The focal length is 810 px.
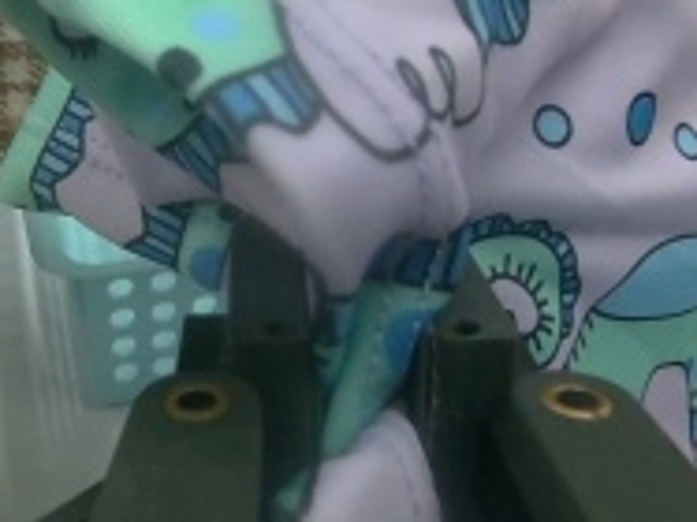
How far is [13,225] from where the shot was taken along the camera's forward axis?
0.40 meters

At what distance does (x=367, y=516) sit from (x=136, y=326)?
0.756 ft

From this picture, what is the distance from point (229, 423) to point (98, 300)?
225mm

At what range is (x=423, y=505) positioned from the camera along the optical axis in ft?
0.27

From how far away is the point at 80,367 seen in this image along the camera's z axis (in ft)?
1.01

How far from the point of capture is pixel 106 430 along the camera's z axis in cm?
31.7

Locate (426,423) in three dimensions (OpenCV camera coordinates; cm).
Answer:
(0.7, 1.6, 8.2)

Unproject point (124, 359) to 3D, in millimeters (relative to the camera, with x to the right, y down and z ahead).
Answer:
(-85, 38, 303)

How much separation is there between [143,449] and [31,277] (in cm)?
33.9

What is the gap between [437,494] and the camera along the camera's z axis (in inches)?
3.30

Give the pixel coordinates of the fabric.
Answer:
[594, 95]

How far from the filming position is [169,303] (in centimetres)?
29.0

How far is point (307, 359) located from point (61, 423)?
27.0cm

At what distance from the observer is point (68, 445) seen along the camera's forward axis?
0.31 m

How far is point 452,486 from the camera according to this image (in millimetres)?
83
